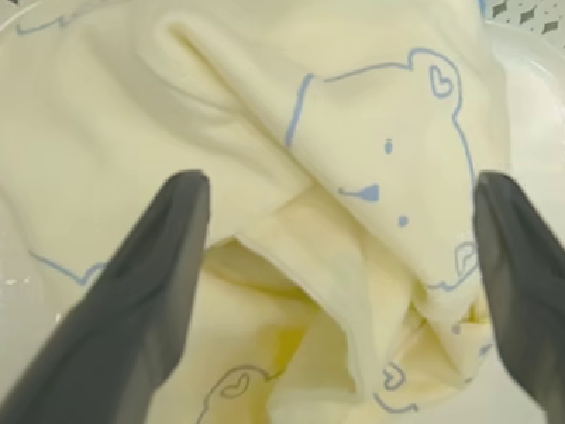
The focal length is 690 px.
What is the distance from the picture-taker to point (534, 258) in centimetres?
8.6

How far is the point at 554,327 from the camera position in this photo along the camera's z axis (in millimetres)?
79

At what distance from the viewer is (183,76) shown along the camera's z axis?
16.3 centimetres

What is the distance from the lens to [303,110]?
15.5 centimetres

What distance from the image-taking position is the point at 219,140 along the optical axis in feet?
0.55

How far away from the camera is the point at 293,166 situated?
0.17 m

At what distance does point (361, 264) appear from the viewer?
170 millimetres

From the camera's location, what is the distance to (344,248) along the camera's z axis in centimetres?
16.9
